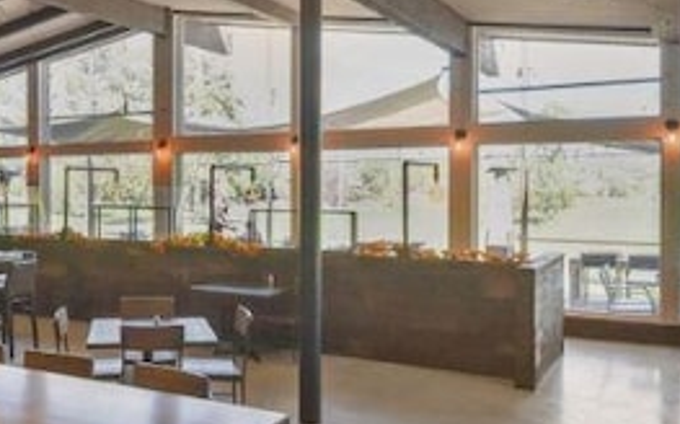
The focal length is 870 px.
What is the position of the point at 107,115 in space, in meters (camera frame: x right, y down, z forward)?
(-3.50, -1.46, 12.68)

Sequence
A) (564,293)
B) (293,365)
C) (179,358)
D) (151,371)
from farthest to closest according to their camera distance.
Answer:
(564,293) → (293,365) → (179,358) → (151,371)

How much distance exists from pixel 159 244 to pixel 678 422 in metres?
4.86

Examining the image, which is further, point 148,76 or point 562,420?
point 148,76

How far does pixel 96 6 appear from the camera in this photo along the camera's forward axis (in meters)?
10.3

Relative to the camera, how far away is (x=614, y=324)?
9.91 meters

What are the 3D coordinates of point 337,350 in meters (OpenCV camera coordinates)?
(-0.06, 1.27, 8.27)

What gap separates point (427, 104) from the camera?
10.9m

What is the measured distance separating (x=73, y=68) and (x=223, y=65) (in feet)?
8.78

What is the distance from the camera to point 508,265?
7.64 meters

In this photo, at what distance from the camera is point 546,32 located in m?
10.3

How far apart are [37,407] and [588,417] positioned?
4.62m

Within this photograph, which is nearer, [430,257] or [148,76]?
[430,257]

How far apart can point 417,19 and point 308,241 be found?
2.82 m

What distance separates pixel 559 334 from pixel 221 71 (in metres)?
5.83

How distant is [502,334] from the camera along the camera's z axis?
7635mm

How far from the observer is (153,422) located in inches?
112

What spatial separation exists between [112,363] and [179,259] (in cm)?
366

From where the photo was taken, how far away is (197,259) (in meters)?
8.76

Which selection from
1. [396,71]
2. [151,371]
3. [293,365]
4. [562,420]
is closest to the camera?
[151,371]

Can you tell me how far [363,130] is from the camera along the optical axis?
1121 centimetres

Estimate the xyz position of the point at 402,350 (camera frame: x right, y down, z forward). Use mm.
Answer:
(497, 1212, 8030)

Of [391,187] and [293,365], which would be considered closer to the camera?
[293,365]
